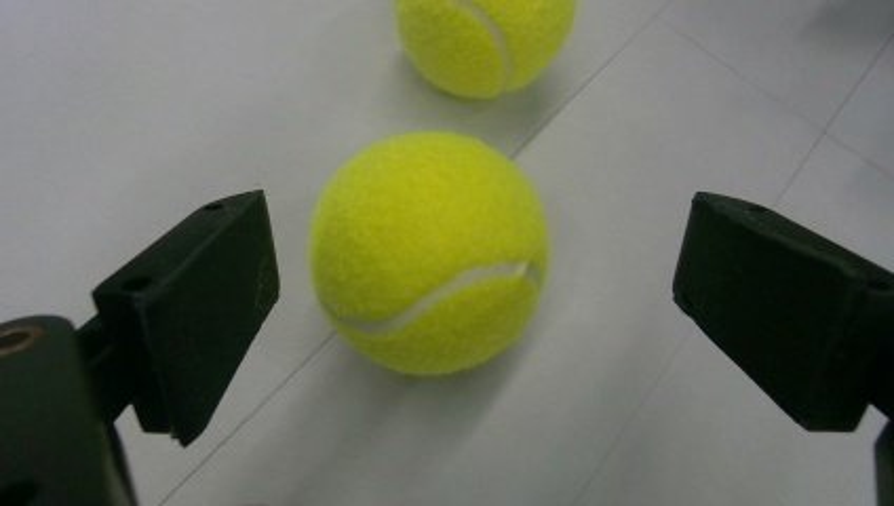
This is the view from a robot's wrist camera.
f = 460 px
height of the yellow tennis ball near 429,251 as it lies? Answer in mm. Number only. 63
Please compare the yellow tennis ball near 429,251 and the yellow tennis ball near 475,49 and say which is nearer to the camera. yellow tennis ball near 429,251
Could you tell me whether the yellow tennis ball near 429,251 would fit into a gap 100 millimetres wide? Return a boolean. True
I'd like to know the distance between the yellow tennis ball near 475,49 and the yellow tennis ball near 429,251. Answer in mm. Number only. 83
